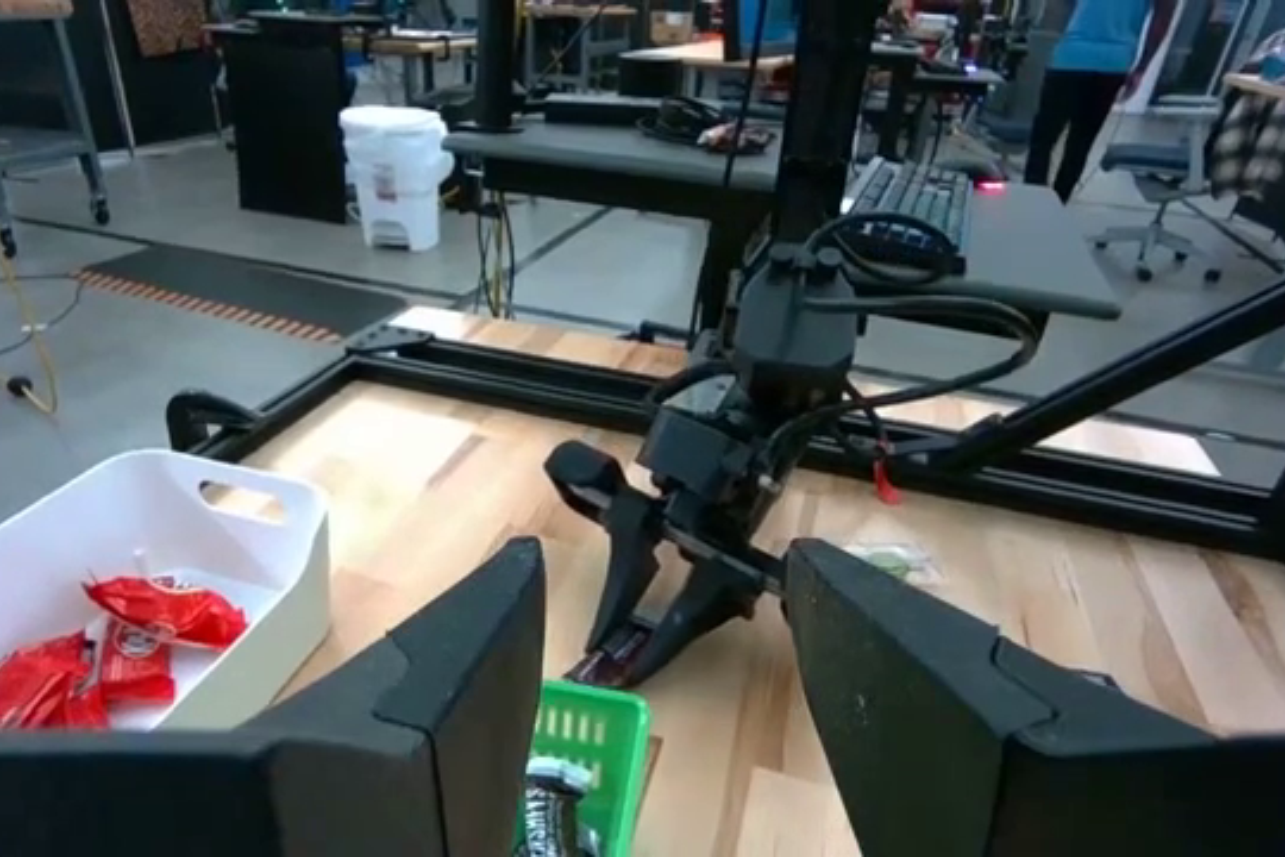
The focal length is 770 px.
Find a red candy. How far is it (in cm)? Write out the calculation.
Location: (134, 679)
Edges: (104, 660), (170, 663)
Span in the image = √((170 - 104)² + (663 - 660)²) = 66 px
Physical span ≈ 3.2 cm
Depth = focal length · physical span / span in the image = 770 · 3.2 / 66 = 37.3 cm
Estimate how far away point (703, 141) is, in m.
1.026
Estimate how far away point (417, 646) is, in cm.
7.2
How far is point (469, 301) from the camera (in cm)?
334.7
